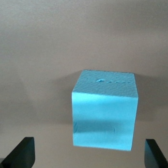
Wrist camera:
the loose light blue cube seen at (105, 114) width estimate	0.06 m
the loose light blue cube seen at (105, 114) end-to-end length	0.08 m
